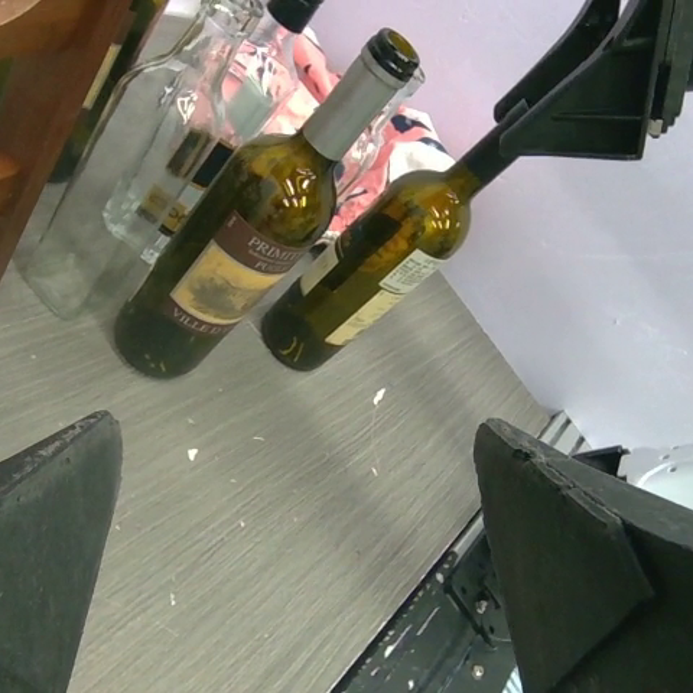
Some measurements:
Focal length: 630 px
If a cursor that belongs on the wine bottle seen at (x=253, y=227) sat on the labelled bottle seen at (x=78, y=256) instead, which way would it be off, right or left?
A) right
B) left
B)
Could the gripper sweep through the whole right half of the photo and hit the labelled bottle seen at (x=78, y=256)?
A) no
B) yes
A)
